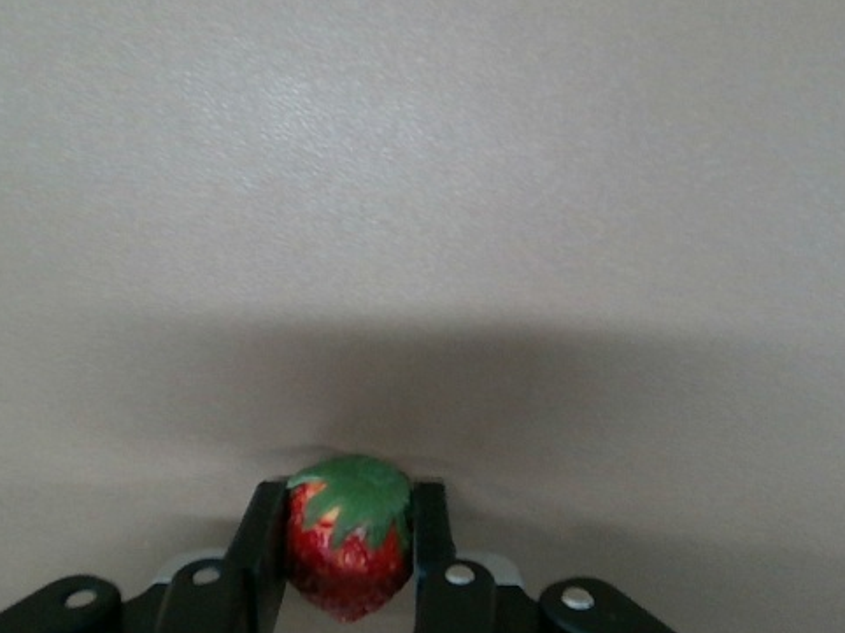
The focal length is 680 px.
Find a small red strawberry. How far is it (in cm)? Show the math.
Pixel: (347, 504)
Endpoints: (346, 456), (350, 621)
Apparent size = √((350 − 346)² + (621 − 456)²) = 165 px
True size ≈ 3.4 cm
Distance from the camera = focal length × true size ÷ apparent size = 680 × 3.4 ÷ 165 = 14.0 cm
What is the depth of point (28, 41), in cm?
16.2
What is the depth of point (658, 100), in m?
0.159
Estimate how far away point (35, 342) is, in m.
0.164
